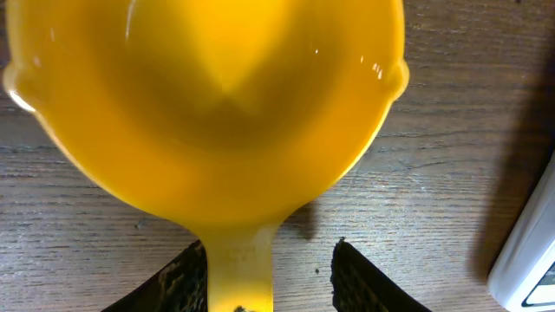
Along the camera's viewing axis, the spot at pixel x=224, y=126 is 78 millimetres out.
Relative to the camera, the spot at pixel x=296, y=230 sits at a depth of 102 millimetres.
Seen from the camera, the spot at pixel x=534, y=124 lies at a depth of 110 millimetres.
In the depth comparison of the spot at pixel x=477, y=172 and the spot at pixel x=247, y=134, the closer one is the spot at pixel x=247, y=134.
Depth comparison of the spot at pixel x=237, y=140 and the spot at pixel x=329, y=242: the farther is the spot at pixel x=329, y=242.
